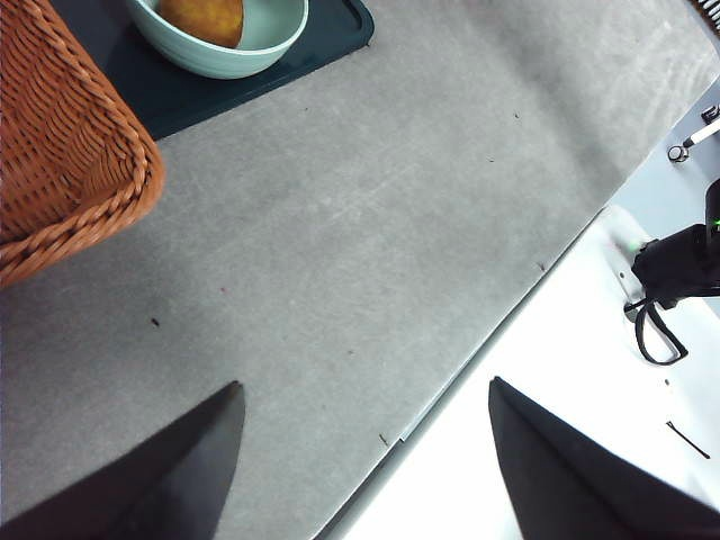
**If a spotlight crossed the photo starting at the right edge, would it light the brown fruit at column 214, row 21 before or after lighting the centre?**
After.

**If someone blew on the brown fruit at column 214, row 21 from the side facing away from the middle of the photo, which way would it drift in the image, left or right?**
Right.

